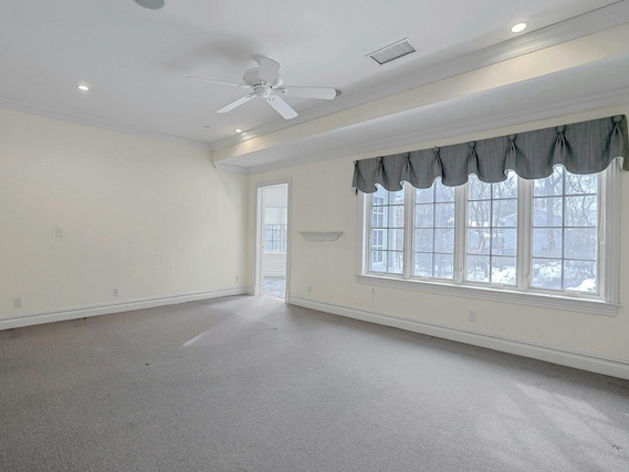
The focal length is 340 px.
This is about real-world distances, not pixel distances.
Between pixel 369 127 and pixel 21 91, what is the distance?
13.0 ft

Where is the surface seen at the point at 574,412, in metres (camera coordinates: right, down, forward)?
(1.81, 1.23, 2.42)

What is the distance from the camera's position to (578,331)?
10.6ft

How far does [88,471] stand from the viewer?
67.8 inches

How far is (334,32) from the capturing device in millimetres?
2725

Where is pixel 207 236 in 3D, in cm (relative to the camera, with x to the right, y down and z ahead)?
(-194, 0, 611)

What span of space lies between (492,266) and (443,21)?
8.28 feet

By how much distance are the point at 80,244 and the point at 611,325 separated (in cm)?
612

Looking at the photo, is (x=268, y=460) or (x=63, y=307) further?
(x=63, y=307)

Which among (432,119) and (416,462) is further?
(432,119)

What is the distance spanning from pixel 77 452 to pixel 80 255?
352 cm

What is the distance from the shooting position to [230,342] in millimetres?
3793

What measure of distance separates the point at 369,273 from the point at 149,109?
12.1 ft

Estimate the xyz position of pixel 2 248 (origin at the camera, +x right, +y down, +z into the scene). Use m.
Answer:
(-3.77, 0.15, 4.05)

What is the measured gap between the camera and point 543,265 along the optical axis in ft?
11.5

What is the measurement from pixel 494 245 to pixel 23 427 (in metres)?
4.31

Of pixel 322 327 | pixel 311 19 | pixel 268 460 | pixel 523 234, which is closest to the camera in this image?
pixel 268 460

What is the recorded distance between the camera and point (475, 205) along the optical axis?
397 cm

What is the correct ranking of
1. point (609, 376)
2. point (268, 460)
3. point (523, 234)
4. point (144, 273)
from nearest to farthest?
point (268, 460), point (609, 376), point (523, 234), point (144, 273)

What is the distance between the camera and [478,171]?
3810mm

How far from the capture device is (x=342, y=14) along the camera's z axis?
2.52 meters

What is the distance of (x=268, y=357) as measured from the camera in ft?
11.0

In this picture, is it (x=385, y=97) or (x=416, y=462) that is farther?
(x=385, y=97)
